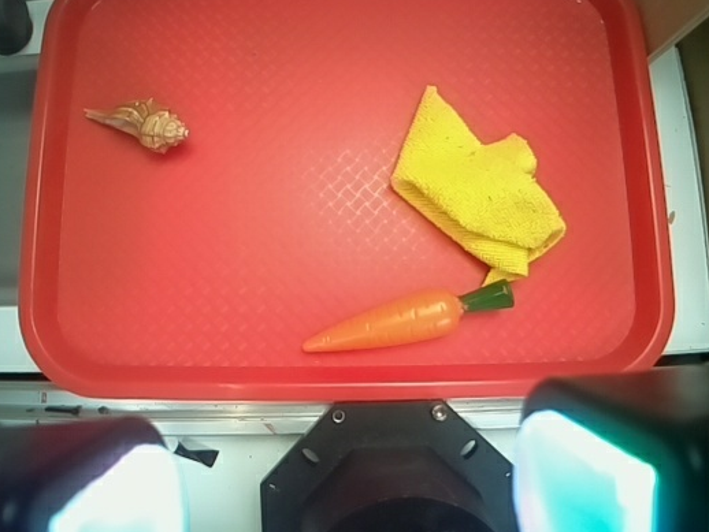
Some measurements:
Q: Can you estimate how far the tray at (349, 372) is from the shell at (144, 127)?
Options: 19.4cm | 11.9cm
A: 19.4cm
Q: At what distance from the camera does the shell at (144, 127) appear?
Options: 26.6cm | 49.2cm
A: 26.6cm
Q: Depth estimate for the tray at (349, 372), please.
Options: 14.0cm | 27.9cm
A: 27.9cm
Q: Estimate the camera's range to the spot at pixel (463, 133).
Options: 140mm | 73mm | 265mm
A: 265mm
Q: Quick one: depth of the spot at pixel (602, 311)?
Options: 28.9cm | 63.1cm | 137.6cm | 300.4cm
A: 28.9cm
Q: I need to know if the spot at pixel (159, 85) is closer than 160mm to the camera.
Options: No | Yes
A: No
